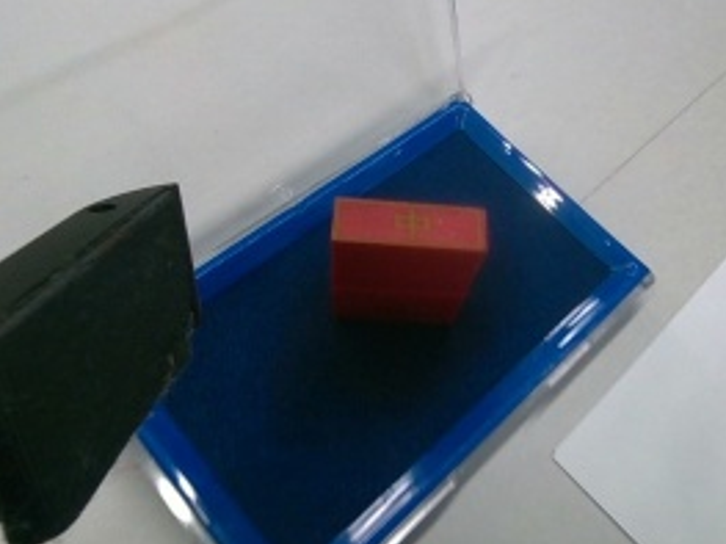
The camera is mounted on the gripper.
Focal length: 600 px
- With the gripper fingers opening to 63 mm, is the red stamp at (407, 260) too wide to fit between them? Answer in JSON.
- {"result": false}
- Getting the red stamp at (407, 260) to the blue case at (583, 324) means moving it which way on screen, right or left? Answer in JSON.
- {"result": "right"}
